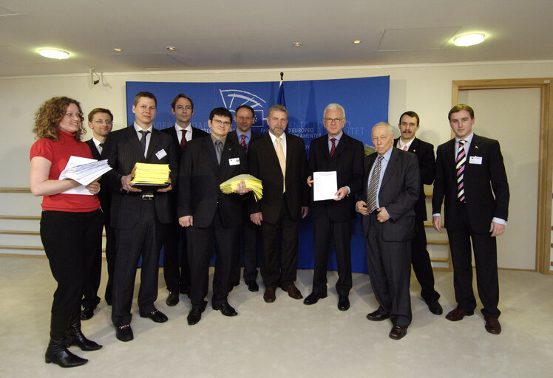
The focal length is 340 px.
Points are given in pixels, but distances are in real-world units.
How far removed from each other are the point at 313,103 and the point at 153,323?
10.6 feet

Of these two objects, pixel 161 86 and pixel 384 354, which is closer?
pixel 384 354

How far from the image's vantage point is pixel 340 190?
3139 millimetres

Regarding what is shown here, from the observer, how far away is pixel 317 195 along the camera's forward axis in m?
3.11

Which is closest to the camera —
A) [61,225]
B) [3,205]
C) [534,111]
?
[61,225]

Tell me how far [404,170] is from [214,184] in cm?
161

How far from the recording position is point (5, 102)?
5.38 meters

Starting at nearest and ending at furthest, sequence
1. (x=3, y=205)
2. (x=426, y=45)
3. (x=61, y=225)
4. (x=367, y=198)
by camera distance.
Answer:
(x=61, y=225)
(x=367, y=198)
(x=426, y=45)
(x=3, y=205)

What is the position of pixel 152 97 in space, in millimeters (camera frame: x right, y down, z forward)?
(-1042, -774, 2869)

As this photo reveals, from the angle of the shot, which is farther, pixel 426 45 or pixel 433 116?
pixel 433 116

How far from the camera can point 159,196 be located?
9.53 feet

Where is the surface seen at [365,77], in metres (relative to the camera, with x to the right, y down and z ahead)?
(1.16, -1.45, 4.44)

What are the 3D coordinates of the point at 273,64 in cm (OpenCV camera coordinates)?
(-4, -169, 462)

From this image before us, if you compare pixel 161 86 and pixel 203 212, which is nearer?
pixel 203 212

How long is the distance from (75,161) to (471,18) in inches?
137

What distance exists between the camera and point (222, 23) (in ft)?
10.6

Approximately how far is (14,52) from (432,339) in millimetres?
5492

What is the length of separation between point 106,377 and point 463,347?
263 cm

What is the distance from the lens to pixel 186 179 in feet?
9.82

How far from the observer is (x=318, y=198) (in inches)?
122

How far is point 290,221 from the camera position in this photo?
11.5ft

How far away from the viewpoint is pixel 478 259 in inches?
116

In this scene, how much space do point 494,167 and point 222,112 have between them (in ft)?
7.67
